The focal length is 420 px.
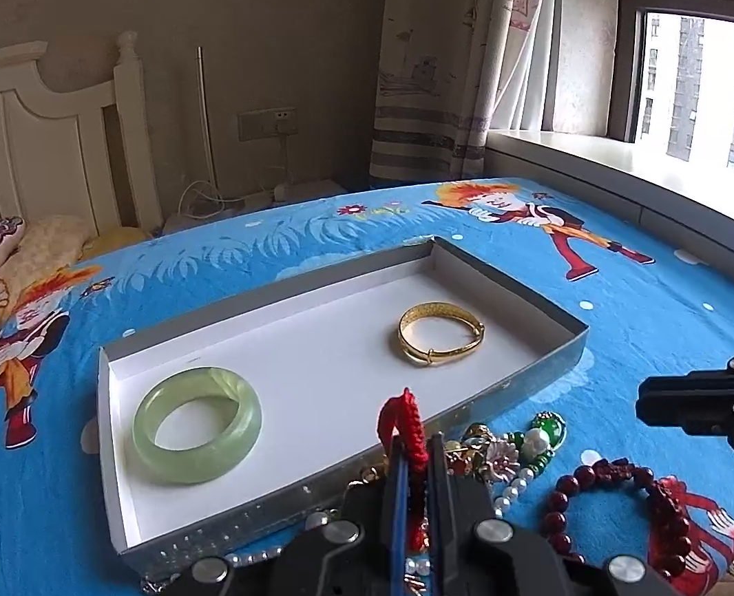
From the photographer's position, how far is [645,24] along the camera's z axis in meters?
0.743

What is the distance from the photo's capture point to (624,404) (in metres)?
0.228

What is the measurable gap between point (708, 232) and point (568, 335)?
343 millimetres

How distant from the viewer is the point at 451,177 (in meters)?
0.855

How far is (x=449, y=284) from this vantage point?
0.358m

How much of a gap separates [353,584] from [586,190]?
2.230 feet

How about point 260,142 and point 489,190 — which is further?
point 260,142

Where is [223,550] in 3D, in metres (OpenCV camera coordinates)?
(-0.069, 0.111, 0.160)

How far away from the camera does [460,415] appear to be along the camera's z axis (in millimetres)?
203

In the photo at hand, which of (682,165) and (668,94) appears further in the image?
(668,94)

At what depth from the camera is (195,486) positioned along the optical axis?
19.5 cm

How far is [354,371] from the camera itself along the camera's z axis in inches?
10.58

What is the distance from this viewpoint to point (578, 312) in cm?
32.0

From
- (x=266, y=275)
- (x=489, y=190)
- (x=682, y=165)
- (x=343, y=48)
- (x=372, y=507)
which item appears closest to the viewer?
(x=372, y=507)

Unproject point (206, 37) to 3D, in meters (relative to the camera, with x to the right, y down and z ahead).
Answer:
(-0.459, -0.727, 0.958)

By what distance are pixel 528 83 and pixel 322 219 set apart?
62.0cm

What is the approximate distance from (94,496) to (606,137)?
122.0cm
